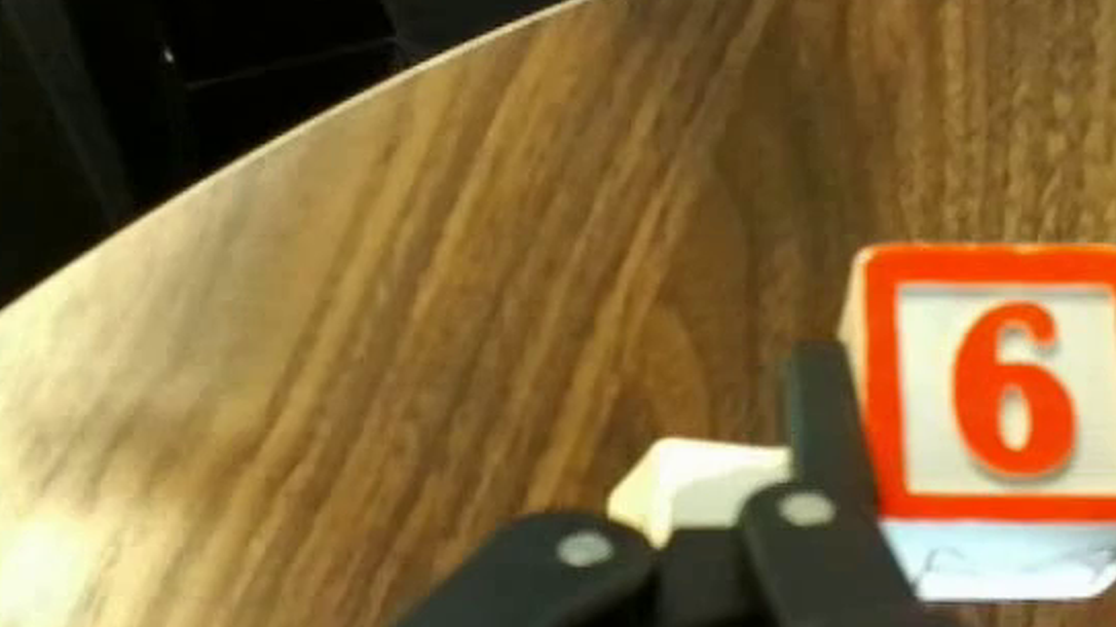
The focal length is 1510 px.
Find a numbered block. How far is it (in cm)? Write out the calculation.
Position in the image: (997, 332)
Opposite edges: (987, 245), (1024, 597)
Size in pixels = sqrt((1024 - 987)^2 + (597 - 245)^2) = 354 px
Real size ≈ 3.6 cm
Depth = focal length * real size / size in pixels = 1510 * 3.6 / 354 = 15.4 cm
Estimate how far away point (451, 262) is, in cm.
22.1
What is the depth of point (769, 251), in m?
0.236
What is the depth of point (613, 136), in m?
0.238
